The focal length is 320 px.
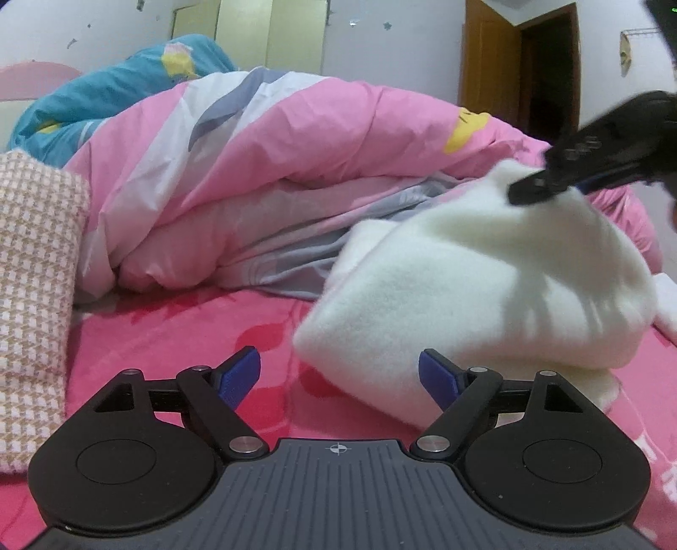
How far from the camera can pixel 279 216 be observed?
0.34 metres

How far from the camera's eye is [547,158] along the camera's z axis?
13.3 centimetres

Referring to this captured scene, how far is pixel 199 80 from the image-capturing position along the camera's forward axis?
0.941 ft

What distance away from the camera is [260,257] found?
14.09 inches

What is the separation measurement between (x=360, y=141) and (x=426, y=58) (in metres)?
2.29

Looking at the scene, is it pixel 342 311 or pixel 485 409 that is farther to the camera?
pixel 342 311

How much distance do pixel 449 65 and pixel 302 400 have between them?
2.56 meters

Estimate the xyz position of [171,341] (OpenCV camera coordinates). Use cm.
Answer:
(-15.9, 5.9, 26.9)

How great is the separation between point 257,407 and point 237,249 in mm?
192

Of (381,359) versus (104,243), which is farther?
(104,243)

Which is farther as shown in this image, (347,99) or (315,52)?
(315,52)

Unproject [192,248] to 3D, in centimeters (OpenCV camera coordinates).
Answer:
(-15.6, -3.3, 31.2)

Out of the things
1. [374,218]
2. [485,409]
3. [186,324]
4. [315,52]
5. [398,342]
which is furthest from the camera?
[315,52]

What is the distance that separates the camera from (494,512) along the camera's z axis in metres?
0.04

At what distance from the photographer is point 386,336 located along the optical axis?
18.2cm

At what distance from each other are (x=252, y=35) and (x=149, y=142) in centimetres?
191.4

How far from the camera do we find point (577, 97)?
1355 mm

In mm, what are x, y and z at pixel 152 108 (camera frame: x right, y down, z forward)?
(-200, -184, 262)

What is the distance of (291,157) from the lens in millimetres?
306

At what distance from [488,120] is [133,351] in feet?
1.93

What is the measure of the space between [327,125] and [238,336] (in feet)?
0.77

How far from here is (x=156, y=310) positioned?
307mm

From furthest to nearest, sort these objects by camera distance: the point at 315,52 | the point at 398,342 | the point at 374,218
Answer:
the point at 315,52 > the point at 374,218 > the point at 398,342
